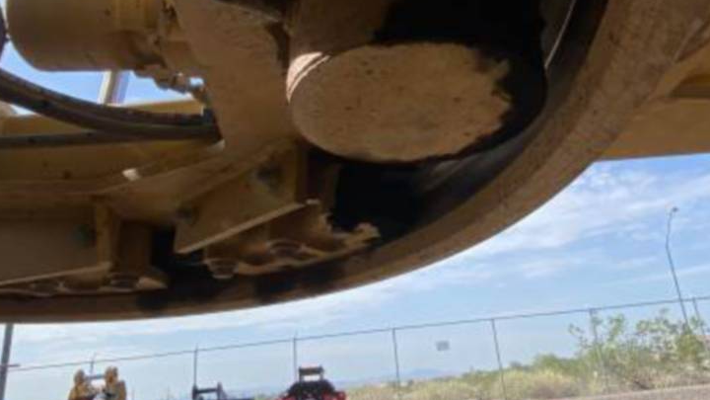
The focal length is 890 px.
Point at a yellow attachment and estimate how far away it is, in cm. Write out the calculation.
Location: (94, 18)
Edges: (6, 5), (180, 34)
Apparent span = √((180 - 6)² + (34 - 5)²) = 176 px
True span ≈ 23.9 cm
Depth = focal length × true span / apparent span = 890 × 23.9 / 176 = 120.9 cm
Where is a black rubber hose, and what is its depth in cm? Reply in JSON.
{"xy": [8, 141], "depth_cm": 129.1}
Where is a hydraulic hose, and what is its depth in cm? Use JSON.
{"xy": [63, 102], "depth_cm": 127.2}
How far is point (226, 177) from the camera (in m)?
1.285
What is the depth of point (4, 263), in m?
1.334
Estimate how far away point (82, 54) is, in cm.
121.9
